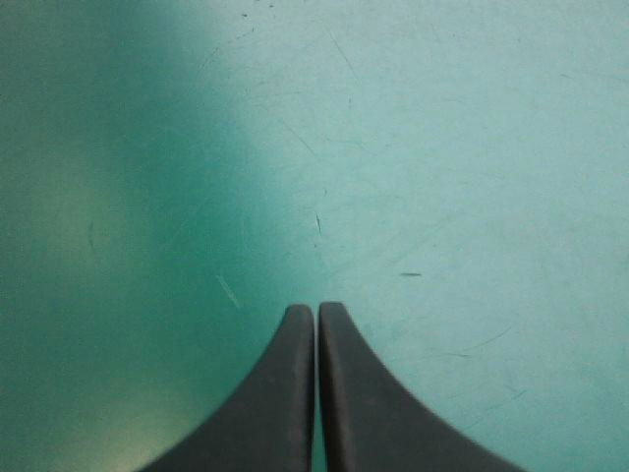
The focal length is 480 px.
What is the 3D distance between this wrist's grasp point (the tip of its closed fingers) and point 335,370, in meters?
0.035

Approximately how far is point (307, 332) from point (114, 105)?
224 mm

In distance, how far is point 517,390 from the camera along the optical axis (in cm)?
20.6

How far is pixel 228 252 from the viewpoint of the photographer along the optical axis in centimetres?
23.8

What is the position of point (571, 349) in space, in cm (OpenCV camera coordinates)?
(11.1, 5.9, 20.9)

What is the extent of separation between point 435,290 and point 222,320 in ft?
0.326

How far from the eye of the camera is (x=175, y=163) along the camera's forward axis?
10.19 inches

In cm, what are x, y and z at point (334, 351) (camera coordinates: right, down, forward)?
(0.5, 2.6, 9.2)

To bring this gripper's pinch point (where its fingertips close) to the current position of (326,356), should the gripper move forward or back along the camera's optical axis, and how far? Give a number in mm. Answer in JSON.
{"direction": "back", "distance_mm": 28}

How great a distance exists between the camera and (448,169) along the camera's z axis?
243 mm

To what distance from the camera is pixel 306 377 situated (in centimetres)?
8.6

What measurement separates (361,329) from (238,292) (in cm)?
6.0

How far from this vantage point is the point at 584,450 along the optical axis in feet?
0.643

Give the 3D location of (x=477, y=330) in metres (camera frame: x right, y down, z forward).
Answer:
(0.073, 0.053, 0.215)

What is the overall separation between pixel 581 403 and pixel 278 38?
9.26 inches

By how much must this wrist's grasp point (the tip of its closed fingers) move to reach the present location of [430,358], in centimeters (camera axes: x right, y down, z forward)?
(5.1, 3.3, 9.3)

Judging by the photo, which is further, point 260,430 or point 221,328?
point 221,328

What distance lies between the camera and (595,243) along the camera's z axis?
0.736ft

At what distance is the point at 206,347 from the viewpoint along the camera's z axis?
223 mm

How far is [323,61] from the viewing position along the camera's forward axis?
0.274 metres

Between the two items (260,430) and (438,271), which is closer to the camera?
(260,430)

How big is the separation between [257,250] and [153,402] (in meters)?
0.081

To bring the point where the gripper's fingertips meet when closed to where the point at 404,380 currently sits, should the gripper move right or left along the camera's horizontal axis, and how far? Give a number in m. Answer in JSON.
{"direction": "right", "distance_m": 0.039}
